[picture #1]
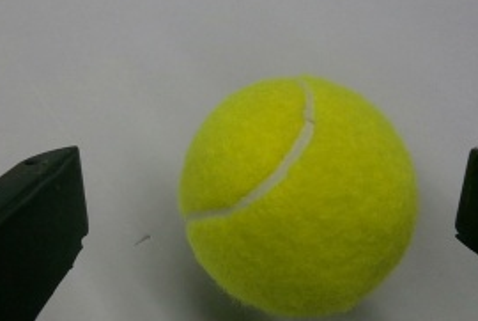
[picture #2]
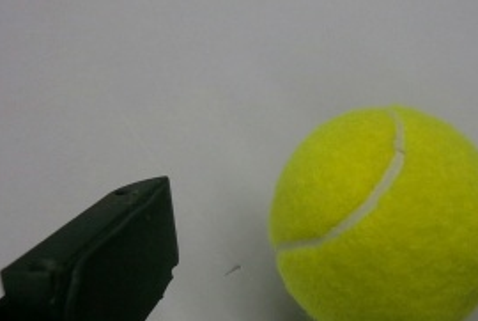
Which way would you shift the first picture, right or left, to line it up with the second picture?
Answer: right
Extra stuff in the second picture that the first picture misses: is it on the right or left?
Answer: left
